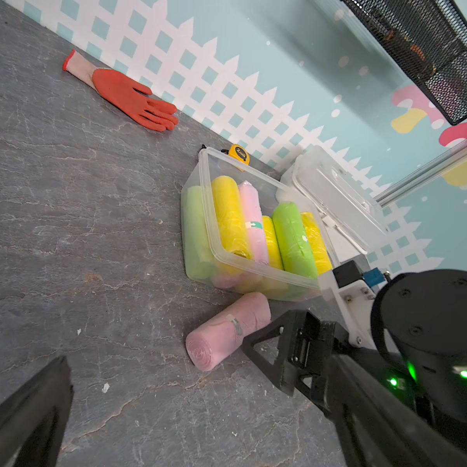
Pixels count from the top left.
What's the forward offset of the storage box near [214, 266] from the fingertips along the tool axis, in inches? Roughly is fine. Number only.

9

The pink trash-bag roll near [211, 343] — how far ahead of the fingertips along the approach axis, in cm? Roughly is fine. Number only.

15

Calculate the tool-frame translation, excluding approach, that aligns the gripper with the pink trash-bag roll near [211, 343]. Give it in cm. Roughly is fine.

2 to the right, then 16 down

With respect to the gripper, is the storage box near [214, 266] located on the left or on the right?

right

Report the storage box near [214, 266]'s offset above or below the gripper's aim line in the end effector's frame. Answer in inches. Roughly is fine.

4 down

